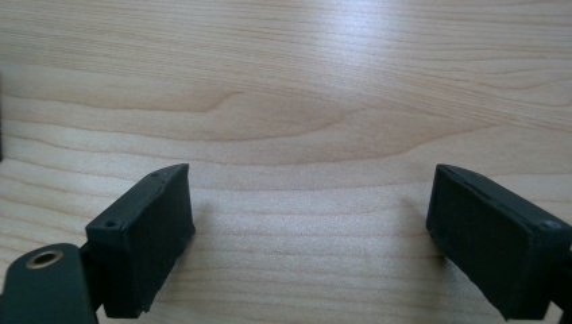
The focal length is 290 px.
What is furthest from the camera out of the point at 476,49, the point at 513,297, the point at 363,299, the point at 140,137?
the point at 476,49

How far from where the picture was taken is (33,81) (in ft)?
0.439

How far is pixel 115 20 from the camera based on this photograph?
0.155 metres

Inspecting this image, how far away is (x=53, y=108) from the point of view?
126 mm

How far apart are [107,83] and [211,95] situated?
0.049 meters

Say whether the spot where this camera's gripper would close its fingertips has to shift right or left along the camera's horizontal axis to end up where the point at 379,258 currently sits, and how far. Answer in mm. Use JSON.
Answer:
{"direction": "right", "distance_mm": 22}

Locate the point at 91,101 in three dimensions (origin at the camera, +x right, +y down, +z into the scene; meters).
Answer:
(-0.085, -0.027, 0.128)

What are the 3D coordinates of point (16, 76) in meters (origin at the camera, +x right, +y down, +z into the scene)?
(-0.124, -0.040, 0.135)

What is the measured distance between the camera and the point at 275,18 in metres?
0.156

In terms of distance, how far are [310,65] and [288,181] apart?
0.061 m

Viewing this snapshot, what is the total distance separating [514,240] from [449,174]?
24 mm

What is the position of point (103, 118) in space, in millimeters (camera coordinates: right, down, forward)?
(-77, -19, 124)

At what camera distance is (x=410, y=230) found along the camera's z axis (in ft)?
0.332

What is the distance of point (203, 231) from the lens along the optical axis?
0.100m

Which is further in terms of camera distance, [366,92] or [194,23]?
[194,23]

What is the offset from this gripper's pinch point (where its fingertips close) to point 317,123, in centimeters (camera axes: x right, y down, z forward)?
(0.5, -2.5, 1.0)

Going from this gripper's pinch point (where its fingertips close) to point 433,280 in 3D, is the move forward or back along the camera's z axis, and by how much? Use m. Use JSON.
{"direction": "back", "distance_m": 0.019}

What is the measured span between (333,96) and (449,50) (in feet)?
0.220

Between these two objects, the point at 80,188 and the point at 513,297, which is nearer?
the point at 513,297

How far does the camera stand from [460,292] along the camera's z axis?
9.2cm

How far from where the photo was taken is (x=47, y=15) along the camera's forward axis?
0.515 ft

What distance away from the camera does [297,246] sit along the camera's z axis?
0.322ft

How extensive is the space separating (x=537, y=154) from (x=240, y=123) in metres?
0.120

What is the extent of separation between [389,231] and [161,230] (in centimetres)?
7.3

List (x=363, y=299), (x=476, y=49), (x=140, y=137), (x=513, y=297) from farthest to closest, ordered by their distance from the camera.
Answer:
(x=476, y=49) → (x=140, y=137) → (x=363, y=299) → (x=513, y=297)

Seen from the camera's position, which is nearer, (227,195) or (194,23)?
(227,195)

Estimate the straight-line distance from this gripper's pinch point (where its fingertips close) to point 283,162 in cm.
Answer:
1.3
